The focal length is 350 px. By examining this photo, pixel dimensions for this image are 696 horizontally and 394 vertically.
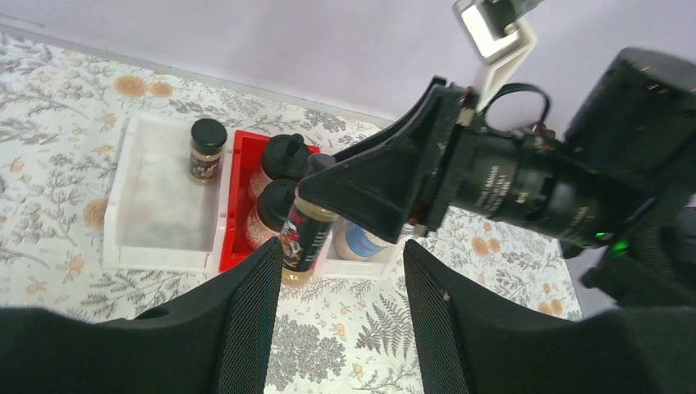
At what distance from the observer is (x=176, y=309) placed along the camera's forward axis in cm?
7.6

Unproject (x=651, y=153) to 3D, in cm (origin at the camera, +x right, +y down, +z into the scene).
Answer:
(15.9, -2.5, 18.4)

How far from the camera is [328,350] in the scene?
47.9 centimetres

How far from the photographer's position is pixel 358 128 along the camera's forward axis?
2.213ft

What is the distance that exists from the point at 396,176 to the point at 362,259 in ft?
1.015

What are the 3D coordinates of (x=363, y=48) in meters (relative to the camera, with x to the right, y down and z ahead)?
(0.021, -0.245, 0.565)

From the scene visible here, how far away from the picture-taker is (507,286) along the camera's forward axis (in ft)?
2.189

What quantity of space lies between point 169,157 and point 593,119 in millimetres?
492

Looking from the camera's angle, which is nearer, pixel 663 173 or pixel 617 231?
pixel 663 173

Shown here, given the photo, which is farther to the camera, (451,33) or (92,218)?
(451,33)

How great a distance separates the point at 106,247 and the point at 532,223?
0.407 m

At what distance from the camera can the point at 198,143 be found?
1.348 feet

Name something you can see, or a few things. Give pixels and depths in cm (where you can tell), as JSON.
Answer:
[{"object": "red tray", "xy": [238, 180]}, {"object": "twin jar", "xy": [206, 148], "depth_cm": 41.8}, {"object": "slim brown jar", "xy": [302, 238], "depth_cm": 27.2}]

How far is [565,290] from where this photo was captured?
0.732 metres

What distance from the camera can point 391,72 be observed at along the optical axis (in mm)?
620

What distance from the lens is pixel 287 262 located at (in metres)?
0.281

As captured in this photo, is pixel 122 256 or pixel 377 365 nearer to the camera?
pixel 122 256

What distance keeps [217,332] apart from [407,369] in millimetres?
506
